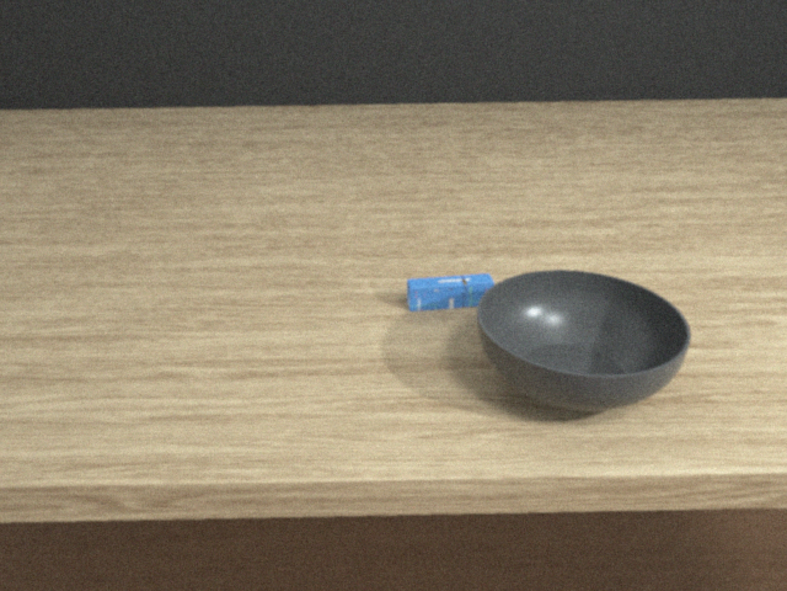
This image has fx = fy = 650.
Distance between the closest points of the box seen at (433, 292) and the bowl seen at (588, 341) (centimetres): 4.2
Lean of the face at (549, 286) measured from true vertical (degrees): 9
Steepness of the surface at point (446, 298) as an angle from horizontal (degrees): 90
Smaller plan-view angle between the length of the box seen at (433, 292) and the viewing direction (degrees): 83
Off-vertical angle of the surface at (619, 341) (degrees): 52
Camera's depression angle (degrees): 29
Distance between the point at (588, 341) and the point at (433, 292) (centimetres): 11.7
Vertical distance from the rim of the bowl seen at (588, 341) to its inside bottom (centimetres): 4.2
